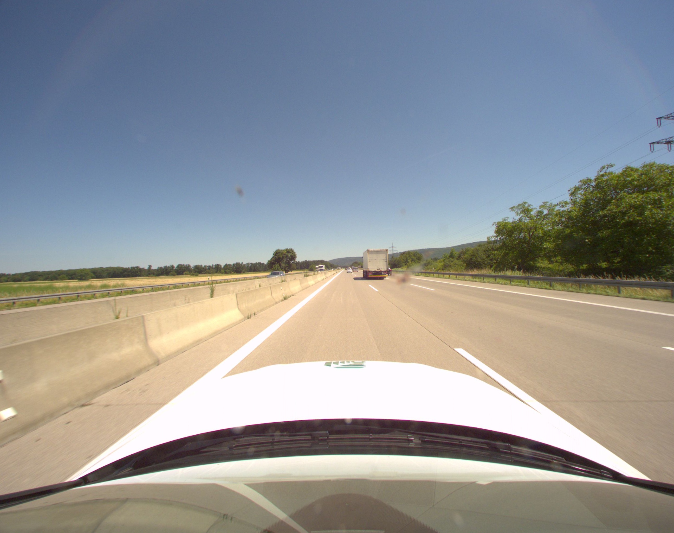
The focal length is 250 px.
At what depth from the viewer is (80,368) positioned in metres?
3.08

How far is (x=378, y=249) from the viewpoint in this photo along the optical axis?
30154 millimetres

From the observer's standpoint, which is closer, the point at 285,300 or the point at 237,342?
the point at 237,342

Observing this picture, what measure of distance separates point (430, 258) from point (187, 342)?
69.5 m

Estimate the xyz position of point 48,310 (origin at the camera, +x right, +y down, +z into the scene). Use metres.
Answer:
(-5.50, 0.84, 4.73)

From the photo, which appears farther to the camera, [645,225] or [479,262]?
[479,262]

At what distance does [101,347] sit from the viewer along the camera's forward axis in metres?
3.42

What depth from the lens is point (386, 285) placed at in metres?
21.4

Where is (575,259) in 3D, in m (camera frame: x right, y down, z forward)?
(21.84, -0.51, 23.53)

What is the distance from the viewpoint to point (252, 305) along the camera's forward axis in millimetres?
8687

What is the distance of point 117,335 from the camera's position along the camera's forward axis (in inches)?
145

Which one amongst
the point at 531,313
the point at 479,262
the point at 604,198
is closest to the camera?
the point at 531,313

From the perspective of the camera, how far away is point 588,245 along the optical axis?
19.9 metres

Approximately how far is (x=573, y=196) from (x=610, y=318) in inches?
962

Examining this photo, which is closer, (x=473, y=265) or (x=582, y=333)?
(x=582, y=333)

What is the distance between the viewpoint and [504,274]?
83.3 ft

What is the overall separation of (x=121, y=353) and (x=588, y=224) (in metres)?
31.2

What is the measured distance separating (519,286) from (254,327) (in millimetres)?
18370

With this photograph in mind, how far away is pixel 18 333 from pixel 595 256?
29.5 meters

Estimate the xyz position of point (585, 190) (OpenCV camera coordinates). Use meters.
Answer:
(22.98, -6.97, 23.79)

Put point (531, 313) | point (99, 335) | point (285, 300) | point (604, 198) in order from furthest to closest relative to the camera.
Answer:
point (604, 198) > point (285, 300) > point (531, 313) > point (99, 335)

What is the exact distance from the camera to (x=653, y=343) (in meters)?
4.76

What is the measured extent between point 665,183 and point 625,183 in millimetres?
2063
